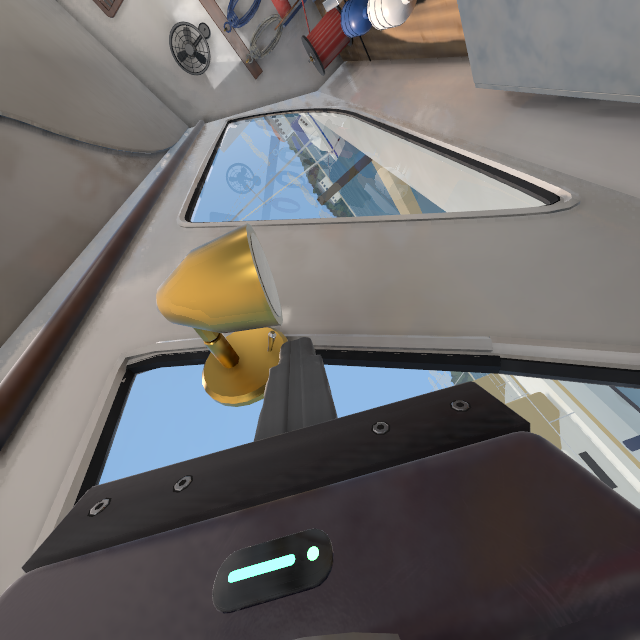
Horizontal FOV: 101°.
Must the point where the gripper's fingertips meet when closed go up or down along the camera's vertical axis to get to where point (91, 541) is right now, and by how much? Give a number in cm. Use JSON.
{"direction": "down", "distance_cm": 2.2}

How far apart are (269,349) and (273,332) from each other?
0.066 feet

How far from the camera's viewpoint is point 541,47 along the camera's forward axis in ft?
1.169

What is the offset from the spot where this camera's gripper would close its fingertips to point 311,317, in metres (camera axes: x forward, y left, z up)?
(0.090, -0.005, 0.027)

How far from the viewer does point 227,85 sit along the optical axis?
1.472 meters

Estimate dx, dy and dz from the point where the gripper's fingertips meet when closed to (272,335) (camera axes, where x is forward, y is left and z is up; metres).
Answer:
(0.036, 0.026, 0.011)

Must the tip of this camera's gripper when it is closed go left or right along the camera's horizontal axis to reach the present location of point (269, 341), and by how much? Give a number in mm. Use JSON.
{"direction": "left", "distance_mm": 29}

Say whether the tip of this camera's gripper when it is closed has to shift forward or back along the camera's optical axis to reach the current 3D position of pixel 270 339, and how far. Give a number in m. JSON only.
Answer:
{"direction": "forward", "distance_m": 0.039}

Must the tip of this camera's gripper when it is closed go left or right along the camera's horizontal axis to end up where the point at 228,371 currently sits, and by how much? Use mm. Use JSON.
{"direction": "left", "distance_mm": 66}

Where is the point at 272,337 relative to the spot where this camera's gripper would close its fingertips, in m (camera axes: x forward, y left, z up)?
(0.037, 0.026, 0.010)

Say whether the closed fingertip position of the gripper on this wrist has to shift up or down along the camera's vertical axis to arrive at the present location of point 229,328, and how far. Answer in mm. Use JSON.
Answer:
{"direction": "up", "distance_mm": 19}

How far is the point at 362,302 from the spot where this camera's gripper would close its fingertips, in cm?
11.6

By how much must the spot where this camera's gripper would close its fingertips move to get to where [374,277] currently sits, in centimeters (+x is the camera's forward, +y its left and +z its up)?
(11.4, -7.6, 7.3)

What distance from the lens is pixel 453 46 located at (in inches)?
27.54

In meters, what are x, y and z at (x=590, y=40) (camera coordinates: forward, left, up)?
(0.304, -0.316, 0.326)

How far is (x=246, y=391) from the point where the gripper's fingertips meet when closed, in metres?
0.062

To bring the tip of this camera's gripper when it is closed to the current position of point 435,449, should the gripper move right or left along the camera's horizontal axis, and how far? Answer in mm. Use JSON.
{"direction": "right", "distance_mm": 39}

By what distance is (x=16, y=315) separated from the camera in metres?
0.385
